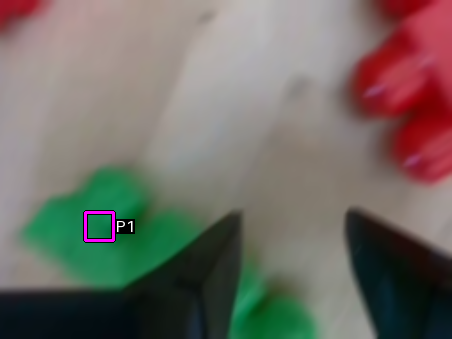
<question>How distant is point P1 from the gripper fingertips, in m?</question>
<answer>approximately 0.073 meters</answer>
